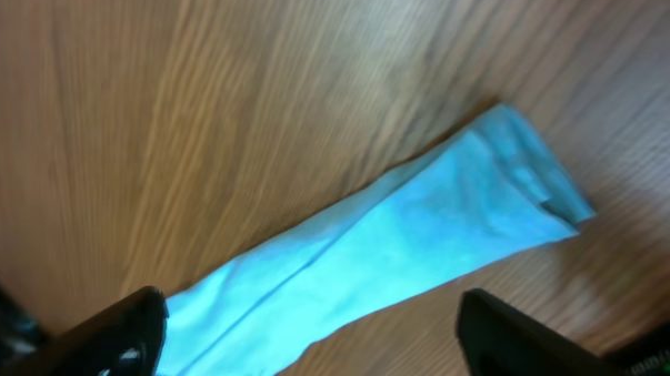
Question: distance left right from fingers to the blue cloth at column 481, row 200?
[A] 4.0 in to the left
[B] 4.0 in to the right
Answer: [B]

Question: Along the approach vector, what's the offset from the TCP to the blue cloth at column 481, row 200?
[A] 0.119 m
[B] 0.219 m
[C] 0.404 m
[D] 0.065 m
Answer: [A]

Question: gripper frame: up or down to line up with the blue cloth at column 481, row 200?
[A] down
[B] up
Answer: [A]

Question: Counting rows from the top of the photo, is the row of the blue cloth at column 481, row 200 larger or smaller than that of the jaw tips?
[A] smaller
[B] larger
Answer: [A]

